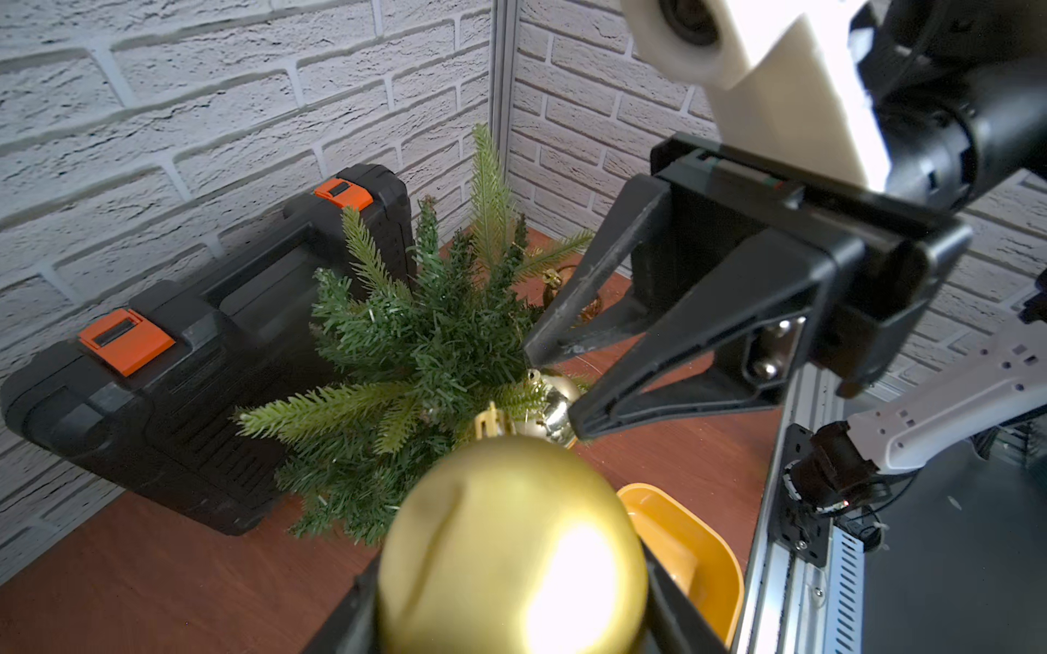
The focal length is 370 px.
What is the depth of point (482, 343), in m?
0.216
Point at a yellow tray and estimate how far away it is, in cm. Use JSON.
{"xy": [692, 552], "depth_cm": 47.9}
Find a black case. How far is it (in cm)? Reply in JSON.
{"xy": [143, 428], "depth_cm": 27.1}
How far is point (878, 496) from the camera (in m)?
0.425
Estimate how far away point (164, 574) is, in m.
0.415
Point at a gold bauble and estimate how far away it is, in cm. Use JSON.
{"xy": [514, 570], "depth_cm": 6.4}
